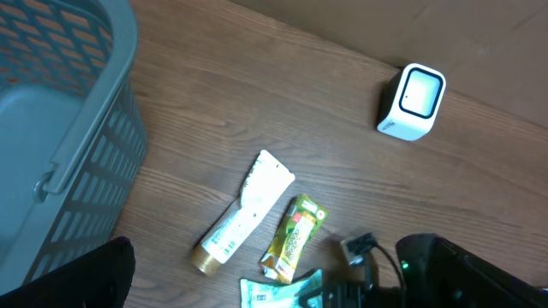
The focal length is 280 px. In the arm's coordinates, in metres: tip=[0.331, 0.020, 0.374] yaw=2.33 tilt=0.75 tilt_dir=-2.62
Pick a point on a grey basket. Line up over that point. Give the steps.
Grey basket: pixel (73, 133)
Where the gripper would land: (224, 236)
Offset right in the image ≈ -0.119 m
Offset up in the image ≈ 0.071 m
Image right, in the arm's axes = (cos(yaw), sin(yaw)) = (cos(2.33), sin(2.33)) = (-0.688, 0.725)
Image up, in the arm's axes = (-sin(yaw), cos(yaw)) = (-0.725, -0.688)
Move = offset right × image right + offset up × image up = -0.119 × (-0.688, 0.725) + 0.071 × (-0.725, -0.688) = (0.030, -0.135) m
New position = tip + move = (0.331, 0.020) + (0.030, -0.135) = (0.361, -0.115) m
Distance to move = √(0.030² + (-0.135)²) = 0.138 m
Already lined up (within 0.02 m)? 0.138 ≥ 0.02, so no
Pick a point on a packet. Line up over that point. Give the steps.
Packet: pixel (303, 219)
Where the gripper would land: (224, 236)
Offset right in the image ≈ 0.121 m
Offset up in the image ≈ 0.027 m
Image right, in the arm's axes = (cos(yaw), sin(yaw)) = (cos(2.33), sin(2.33)) = (-0.688, 0.725)
Image up, in the arm's axes = (-sin(yaw), cos(yaw)) = (-0.725, -0.688)
Move = offset right × image right + offset up × image up = 0.121 × (-0.688, 0.725) + 0.027 × (-0.725, -0.688) = (-0.103, 0.069) m
New position = tip + move = (0.331, 0.020) + (-0.103, 0.069) = (0.228, 0.089) m
Distance to move = √((-0.103)² + 0.069²) = 0.124 m
Already lined up (within 0.02 m)? 0.124 ≥ 0.02, so no
